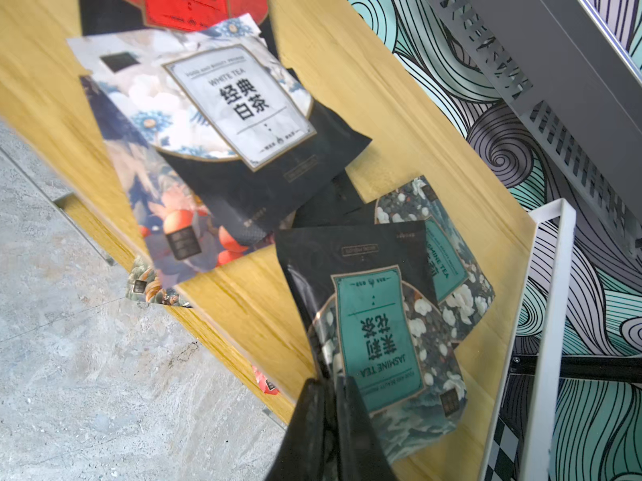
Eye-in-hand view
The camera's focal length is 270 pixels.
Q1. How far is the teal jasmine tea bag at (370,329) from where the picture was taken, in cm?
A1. 11.2 cm

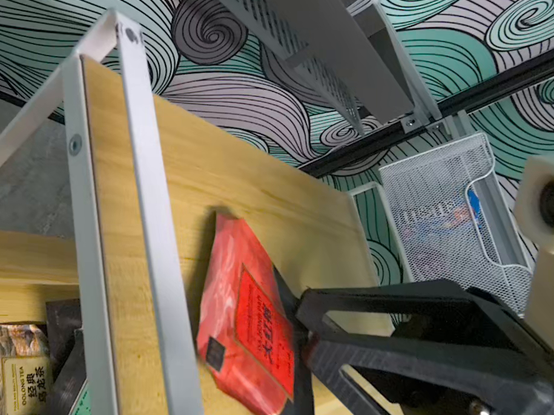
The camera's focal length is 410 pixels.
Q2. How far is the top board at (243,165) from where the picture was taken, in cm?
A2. 23.3 cm

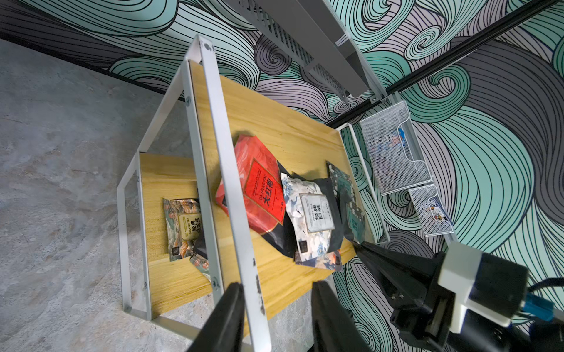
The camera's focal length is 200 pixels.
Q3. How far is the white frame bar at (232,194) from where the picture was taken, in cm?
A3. 12.2 cm

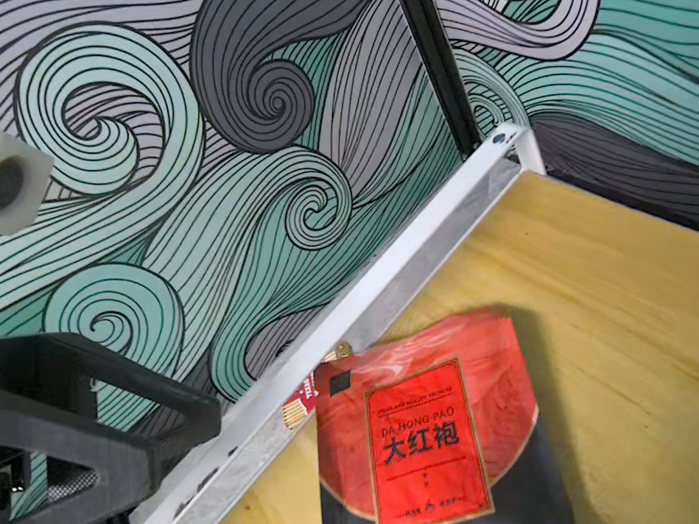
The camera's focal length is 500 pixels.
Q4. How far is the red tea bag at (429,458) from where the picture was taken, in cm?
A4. 15.2 cm

